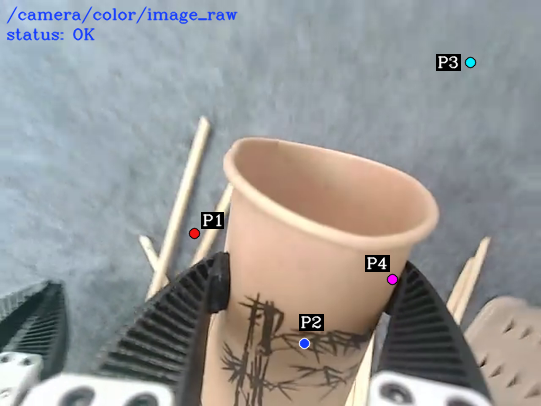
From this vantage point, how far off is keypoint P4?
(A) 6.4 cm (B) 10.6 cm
B
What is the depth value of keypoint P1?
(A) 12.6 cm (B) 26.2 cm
B
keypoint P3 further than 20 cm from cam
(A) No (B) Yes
B
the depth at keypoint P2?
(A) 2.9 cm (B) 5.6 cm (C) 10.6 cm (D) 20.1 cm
C
